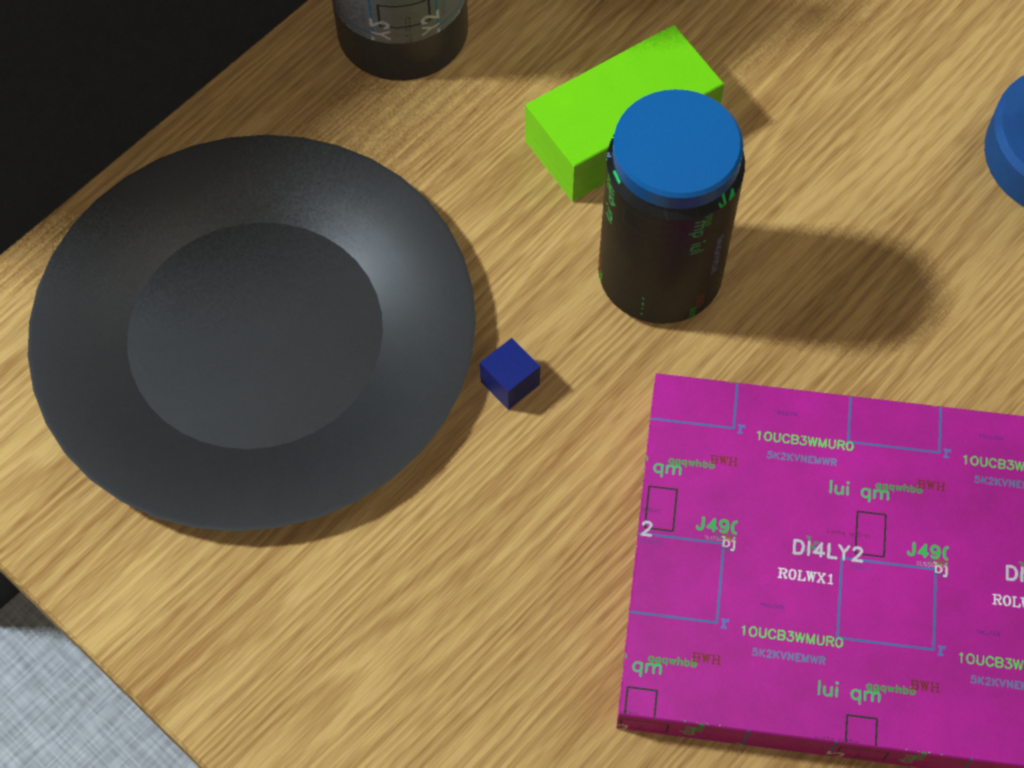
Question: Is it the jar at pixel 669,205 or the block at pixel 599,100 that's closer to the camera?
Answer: the jar

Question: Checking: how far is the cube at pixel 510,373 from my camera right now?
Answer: 1030 millimetres

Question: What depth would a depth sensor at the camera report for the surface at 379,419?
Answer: 1034 millimetres

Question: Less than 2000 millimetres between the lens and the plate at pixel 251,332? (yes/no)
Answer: yes

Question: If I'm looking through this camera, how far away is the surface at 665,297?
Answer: 1036 millimetres

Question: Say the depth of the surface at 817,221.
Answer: 1103 millimetres

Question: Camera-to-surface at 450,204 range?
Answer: 1110 millimetres

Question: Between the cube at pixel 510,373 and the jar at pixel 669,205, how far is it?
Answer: 148 millimetres

